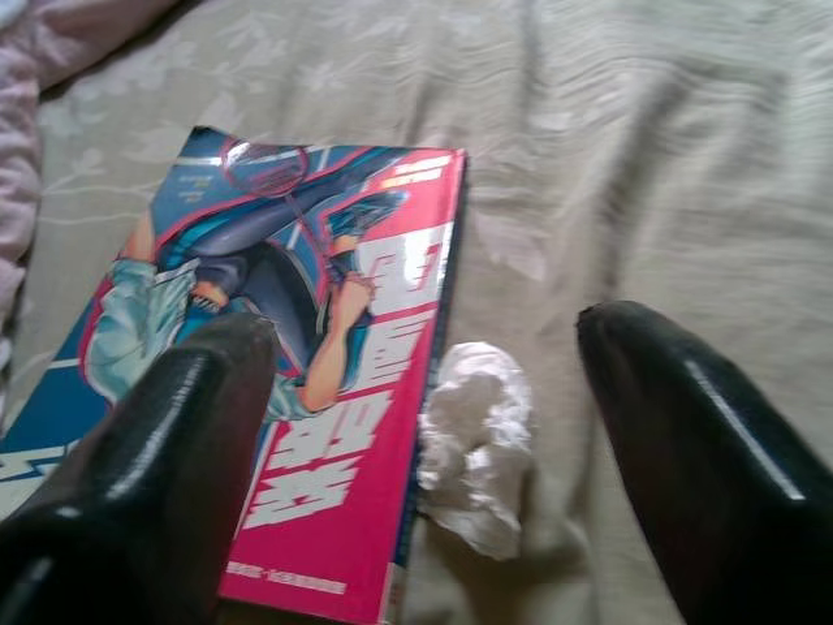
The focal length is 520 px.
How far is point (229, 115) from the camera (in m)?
0.286
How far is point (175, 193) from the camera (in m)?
0.236
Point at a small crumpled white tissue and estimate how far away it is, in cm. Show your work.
Location: (479, 436)
Edges: (470, 546), (478, 343)
Apparent size = sqrt((478 - 470)^2 + (546 - 343)^2) = 203 px
Actual size: about 6.3 cm
Depth = focal length * actual size / apparent size = 520 * 6.3 / 203 = 16.1 cm
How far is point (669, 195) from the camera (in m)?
0.234
